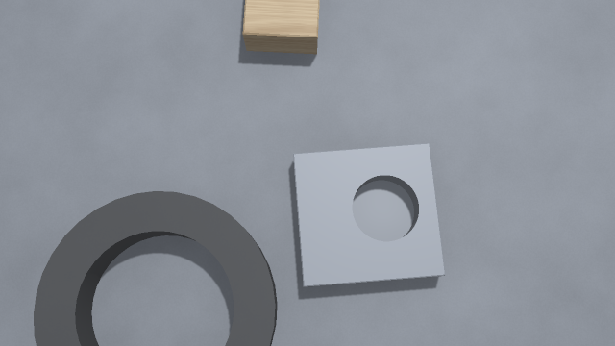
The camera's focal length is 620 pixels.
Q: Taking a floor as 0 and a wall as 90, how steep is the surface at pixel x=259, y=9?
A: 0 degrees.
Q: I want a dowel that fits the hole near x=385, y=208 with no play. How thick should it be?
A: 0.034 metres.
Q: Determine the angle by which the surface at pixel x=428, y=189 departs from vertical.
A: 90 degrees.
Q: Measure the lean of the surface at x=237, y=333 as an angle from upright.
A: 90 degrees.
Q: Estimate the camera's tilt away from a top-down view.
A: 11 degrees.
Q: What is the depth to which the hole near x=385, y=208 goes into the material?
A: 0.014 metres.
